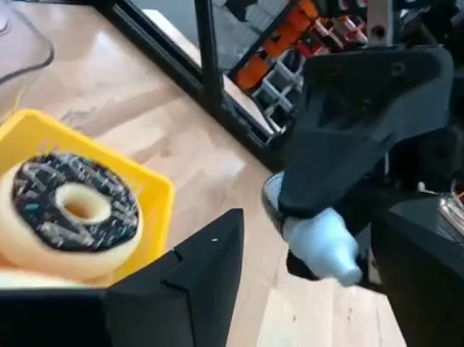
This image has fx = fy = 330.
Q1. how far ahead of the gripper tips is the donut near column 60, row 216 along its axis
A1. 5.3 cm.

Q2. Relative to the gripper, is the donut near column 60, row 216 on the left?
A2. Yep.

